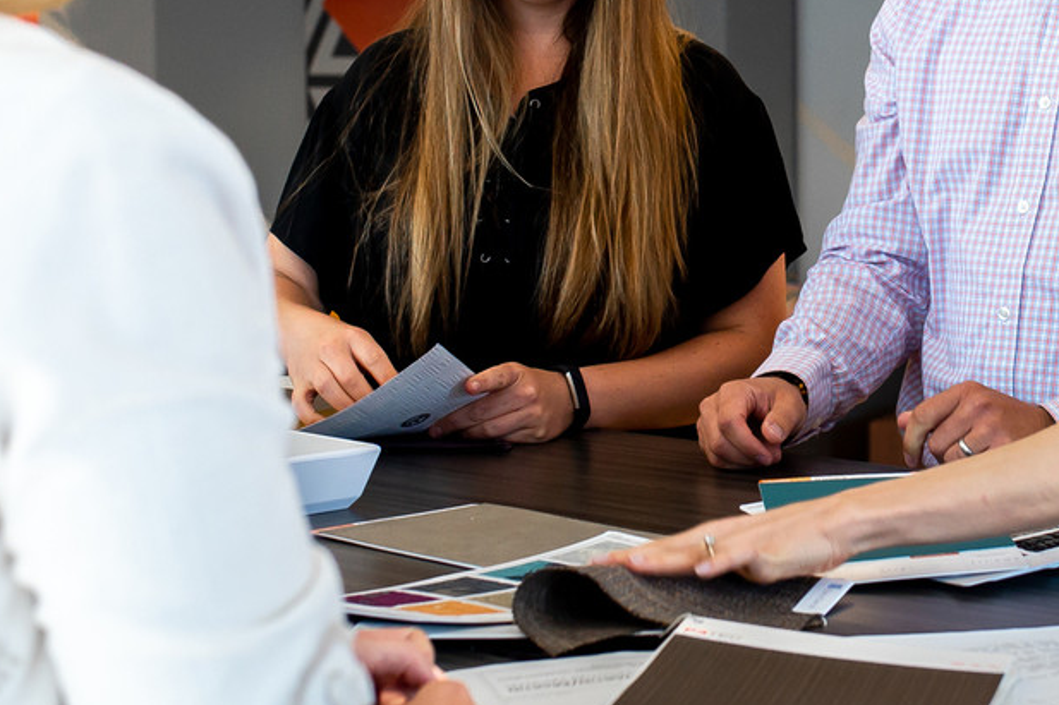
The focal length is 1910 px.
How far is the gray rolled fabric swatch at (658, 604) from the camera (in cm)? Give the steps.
Opposite edges: (512, 601), (814, 587)
True size ~ 22.2 cm
Apparent size = sqrt((814 - 512)**2 + (601 - 587)**2) = 302 px
Depth = focal length * true size / apparent size = 1910 * 22.2 / 302 = 140.4 cm
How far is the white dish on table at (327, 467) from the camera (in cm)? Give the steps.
Opposite edges: (286, 455), (380, 455)
True size ~ 9.0 cm
Apparent size = 380 - 286 = 94 px
Depth = focal length * true size / apparent size = 1910 * 9.0 / 94 = 182.9 cm
